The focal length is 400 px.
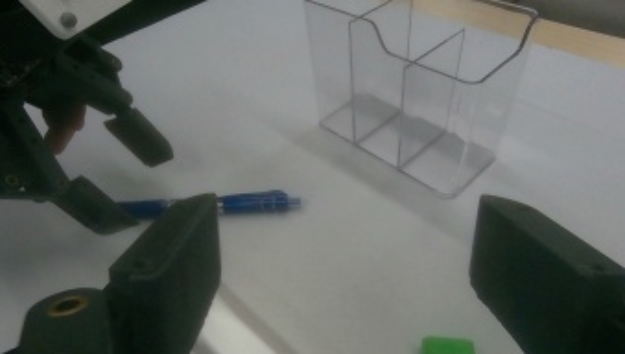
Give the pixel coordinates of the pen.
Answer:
(224, 203)

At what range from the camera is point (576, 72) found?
345 mm

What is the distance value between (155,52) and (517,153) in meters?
0.378

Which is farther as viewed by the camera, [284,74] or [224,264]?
[284,74]

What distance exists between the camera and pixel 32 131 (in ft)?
0.621

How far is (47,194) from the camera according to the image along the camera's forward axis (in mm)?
190

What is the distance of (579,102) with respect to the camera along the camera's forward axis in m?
0.317

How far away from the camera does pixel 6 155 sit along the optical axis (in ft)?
0.582

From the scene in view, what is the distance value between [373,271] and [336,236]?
3.3 cm

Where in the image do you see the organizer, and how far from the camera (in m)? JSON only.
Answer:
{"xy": [421, 82], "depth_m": 0.221}

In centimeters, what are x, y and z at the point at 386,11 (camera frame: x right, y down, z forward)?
(4.7, -10.5, 25.8)

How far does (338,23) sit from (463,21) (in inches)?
3.06

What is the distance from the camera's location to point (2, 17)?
15.4 centimetres

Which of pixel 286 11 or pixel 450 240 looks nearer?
pixel 450 240

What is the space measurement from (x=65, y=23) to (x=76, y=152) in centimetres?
20.1

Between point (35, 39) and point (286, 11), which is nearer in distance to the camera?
point (35, 39)

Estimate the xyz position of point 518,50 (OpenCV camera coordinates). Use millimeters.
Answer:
(108, -66, 212)

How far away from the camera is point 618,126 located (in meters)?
0.294

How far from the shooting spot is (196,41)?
1.498 feet
